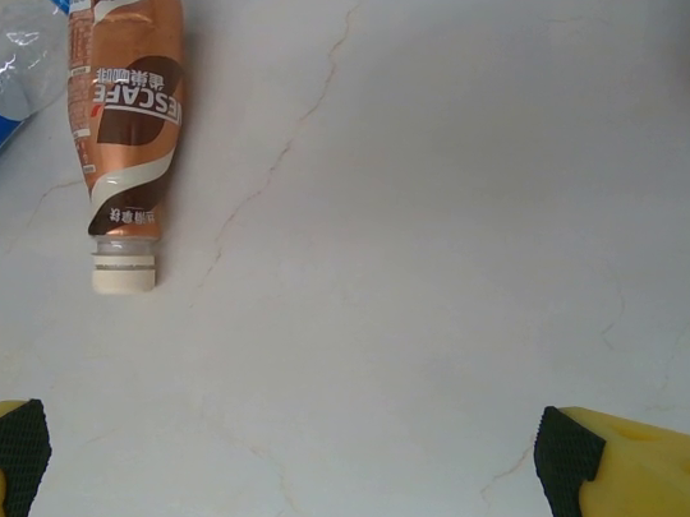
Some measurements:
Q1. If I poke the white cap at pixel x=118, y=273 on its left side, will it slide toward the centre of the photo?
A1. yes

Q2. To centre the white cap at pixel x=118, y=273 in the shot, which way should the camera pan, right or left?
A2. left

